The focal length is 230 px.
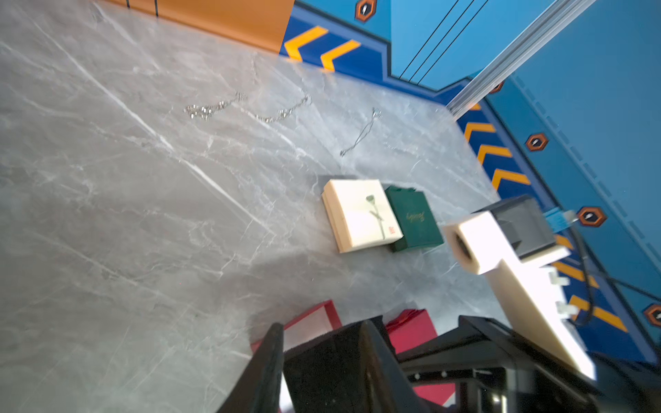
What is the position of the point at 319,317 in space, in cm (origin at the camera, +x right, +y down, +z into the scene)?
(-0.4, 11.5, 24.8)

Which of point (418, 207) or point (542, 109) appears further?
point (542, 109)

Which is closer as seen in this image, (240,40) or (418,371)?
(418,371)

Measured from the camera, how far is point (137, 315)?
190mm

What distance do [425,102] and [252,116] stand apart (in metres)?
0.522

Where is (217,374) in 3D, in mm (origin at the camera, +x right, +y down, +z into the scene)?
(-90, 137, 197)

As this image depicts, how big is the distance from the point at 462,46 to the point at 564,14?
0.217 metres

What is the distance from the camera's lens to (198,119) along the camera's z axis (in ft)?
0.972

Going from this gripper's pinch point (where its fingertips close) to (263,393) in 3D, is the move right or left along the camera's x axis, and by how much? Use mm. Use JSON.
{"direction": "left", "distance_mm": 16}

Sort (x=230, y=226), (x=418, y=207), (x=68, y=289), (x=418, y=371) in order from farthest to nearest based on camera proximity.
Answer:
(x=418, y=207)
(x=230, y=226)
(x=68, y=289)
(x=418, y=371)

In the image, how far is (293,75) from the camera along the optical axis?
1.408 ft

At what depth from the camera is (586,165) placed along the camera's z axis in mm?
520

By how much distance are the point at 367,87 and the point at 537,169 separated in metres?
0.480

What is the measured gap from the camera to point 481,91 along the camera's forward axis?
2.226 feet

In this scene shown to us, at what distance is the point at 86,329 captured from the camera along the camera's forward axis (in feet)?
0.571

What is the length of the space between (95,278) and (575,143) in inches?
34.05

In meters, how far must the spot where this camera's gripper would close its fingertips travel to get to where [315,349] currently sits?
0.060

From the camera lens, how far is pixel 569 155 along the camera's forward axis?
1.779 feet

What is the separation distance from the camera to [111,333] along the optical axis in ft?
0.587

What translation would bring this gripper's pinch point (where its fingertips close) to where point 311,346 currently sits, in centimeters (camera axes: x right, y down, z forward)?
(-0.7, 3.4, 5.1)

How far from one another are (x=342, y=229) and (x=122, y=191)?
23.2 centimetres

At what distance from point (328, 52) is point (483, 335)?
52.4cm

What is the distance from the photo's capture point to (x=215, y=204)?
10.20 inches

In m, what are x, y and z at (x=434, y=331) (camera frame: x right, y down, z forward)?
(0.141, 0.152, 0.292)

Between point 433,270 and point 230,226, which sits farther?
point 433,270

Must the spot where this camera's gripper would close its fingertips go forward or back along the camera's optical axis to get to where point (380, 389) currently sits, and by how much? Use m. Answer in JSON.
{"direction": "back", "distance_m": 0.028}

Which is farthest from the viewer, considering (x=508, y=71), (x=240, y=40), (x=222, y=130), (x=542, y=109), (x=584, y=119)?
(x=508, y=71)
